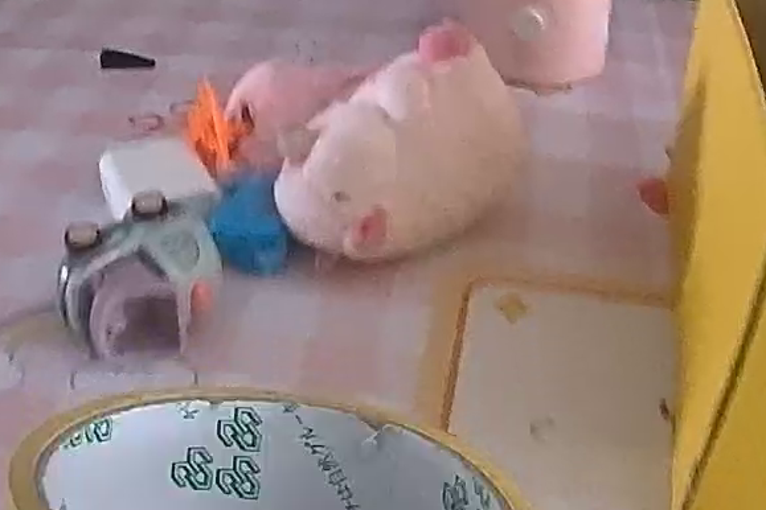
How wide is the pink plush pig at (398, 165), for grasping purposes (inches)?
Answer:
2.8 in
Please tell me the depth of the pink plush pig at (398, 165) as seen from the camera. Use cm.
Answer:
37.2 cm
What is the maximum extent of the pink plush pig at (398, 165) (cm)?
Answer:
10.4 cm
